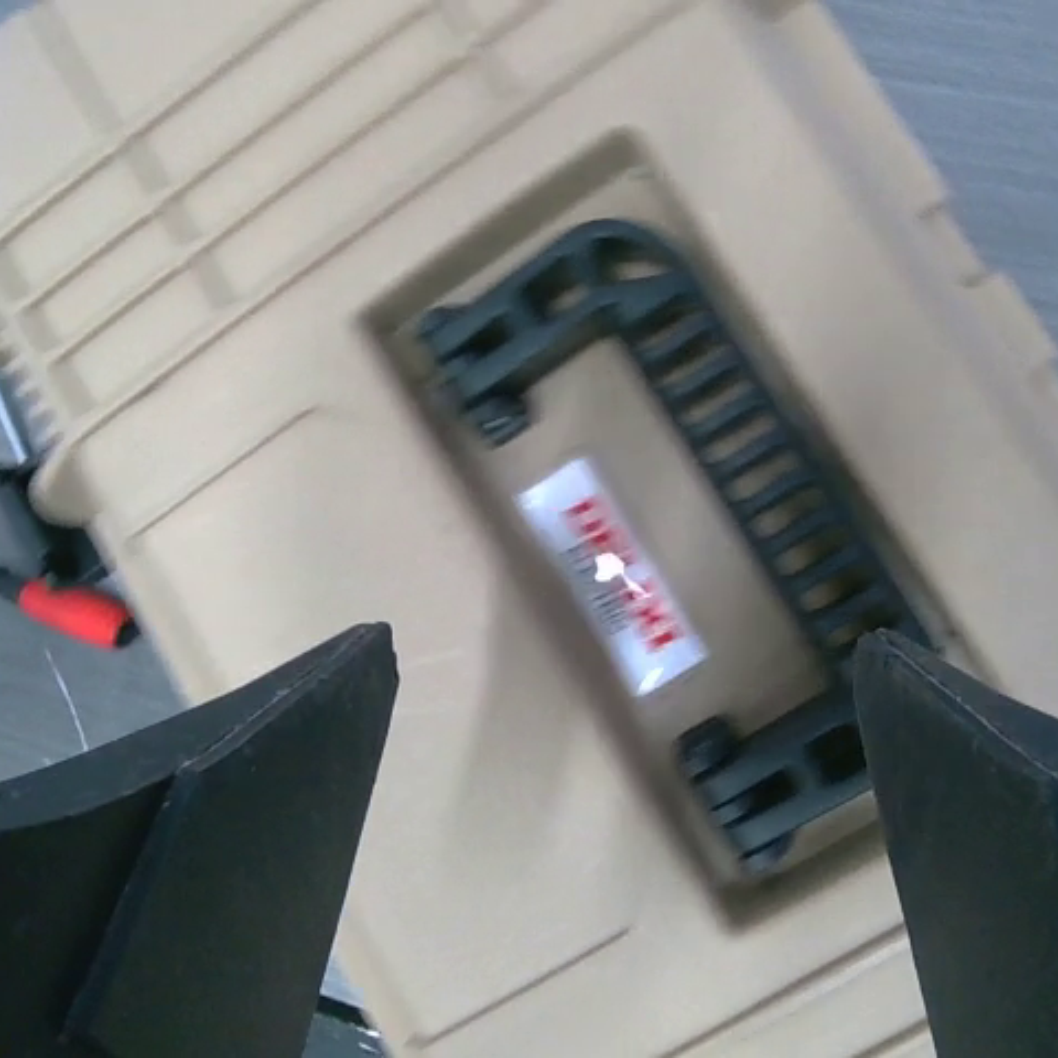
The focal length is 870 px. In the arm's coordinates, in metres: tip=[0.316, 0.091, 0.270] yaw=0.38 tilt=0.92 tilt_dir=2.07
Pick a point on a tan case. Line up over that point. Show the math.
Tan case: at (201, 192)
Going straight down, the gripper lands at: (667, 619)
Gap right in the picture ≈ -0.112 m
Gap up in the picture ≈ 0.106 m
Picture right, in the arm's axes = (cos(yaw), sin(yaw)) = (cos(0.38), sin(0.38)) = (0.929, 0.371)
Picture up, in the arm's axes = (-sin(yaw), cos(yaw)) = (-0.371, 0.929)
Move = gap right × picture right + gap up × picture up = -0.112 × (0.929, 0.371) + 0.106 × (-0.371, 0.929) = (-0.143, 0.057) m
New position = tip + move = (0.316, 0.091) + (-0.143, 0.057) = (0.173, 0.148) m
Distance to move = √((-0.143)² + 0.057²) = 0.154 m
Lined up already (within 0.02 m)? 0.154 ≥ 0.02, so no
